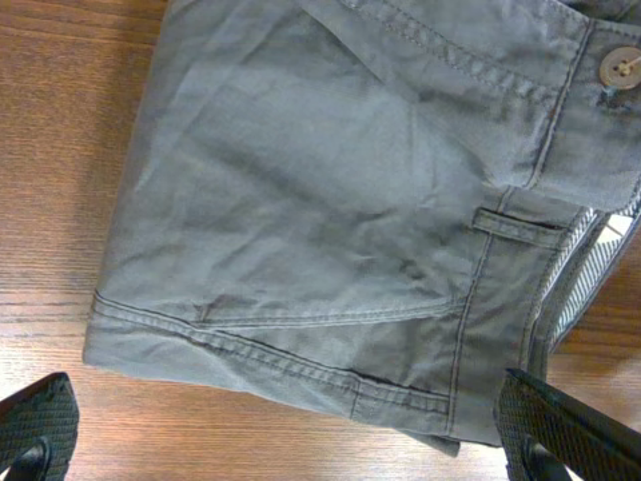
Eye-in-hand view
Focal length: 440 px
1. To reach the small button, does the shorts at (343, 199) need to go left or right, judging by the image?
right
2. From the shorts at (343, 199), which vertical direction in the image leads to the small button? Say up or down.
up
